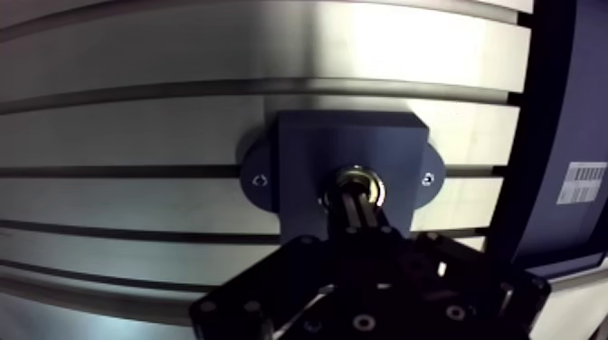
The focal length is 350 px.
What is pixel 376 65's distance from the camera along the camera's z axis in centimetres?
17.0

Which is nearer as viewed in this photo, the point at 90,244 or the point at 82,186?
the point at 82,186

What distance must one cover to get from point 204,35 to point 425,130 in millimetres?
121

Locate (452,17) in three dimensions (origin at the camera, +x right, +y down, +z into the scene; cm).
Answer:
(8.6, -8.3, 15.6)

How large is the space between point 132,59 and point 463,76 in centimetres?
18.2

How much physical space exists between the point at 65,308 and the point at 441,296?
0.308 metres

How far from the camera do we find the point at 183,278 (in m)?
0.241

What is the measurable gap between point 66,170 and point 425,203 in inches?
9.35

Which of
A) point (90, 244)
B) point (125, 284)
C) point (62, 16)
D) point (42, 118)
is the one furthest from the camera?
point (125, 284)

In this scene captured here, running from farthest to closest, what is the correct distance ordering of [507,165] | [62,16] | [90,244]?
[90,244], [507,165], [62,16]

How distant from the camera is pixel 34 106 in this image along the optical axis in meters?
0.182

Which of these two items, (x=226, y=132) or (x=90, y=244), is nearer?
(x=226, y=132)

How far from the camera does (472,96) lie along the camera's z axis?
18.4 centimetres

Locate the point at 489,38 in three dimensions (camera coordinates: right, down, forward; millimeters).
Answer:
(111, -76, 161)

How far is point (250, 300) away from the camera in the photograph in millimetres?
100

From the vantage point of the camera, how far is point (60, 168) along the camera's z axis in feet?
0.669

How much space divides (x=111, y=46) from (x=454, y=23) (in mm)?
186

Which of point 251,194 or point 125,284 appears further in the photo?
point 125,284

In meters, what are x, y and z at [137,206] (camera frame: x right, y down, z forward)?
(-0.101, 0.022, 0.212)

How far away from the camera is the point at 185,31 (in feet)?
0.529

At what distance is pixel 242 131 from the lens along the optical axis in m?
0.188

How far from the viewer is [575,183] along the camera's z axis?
0.197m

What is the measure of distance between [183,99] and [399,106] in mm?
118
